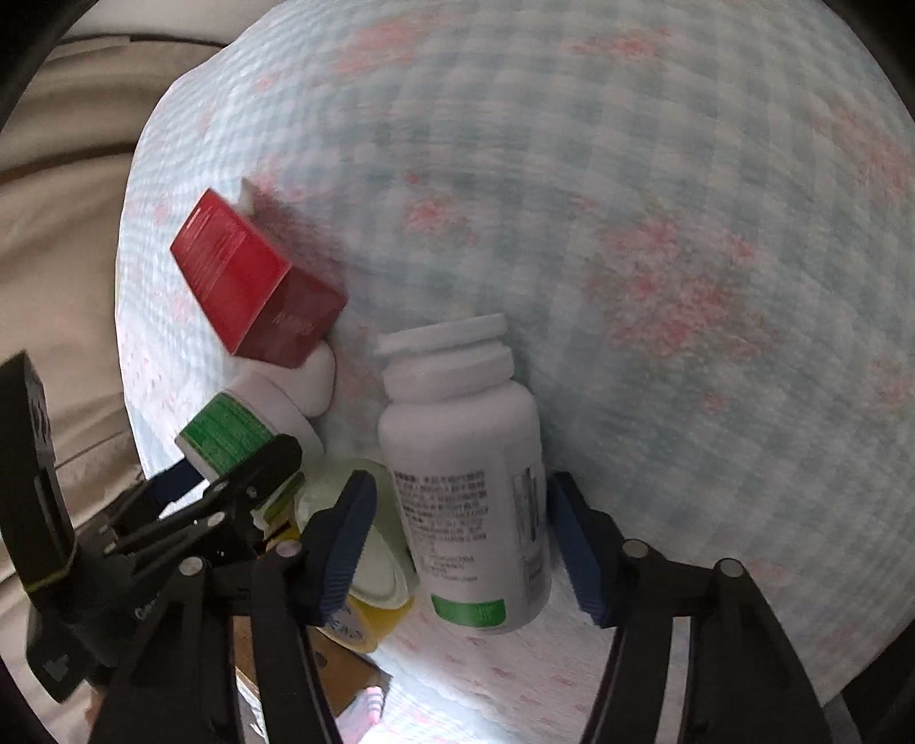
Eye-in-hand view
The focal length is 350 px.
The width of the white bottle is 4.3 cm.
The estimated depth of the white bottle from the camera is 8.7 cm.
